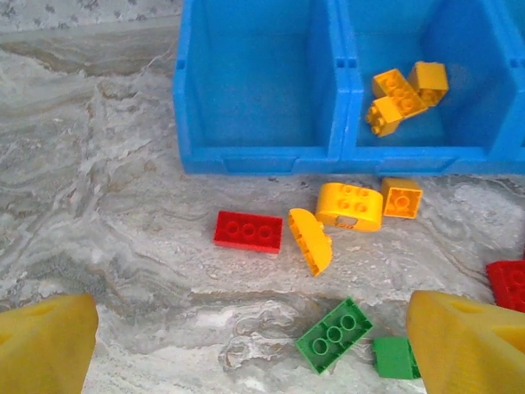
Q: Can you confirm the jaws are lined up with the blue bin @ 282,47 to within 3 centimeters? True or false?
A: false
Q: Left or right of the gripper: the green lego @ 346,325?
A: right
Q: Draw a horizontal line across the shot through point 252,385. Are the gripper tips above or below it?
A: above
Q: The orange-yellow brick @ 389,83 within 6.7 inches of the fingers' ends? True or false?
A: false
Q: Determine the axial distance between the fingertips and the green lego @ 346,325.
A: 15 centimeters
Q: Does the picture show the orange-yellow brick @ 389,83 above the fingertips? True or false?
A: true
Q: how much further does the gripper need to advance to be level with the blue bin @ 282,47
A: 42 centimeters
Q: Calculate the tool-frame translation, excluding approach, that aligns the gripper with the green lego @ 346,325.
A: right: 9 centimeters, down: 17 centimeters
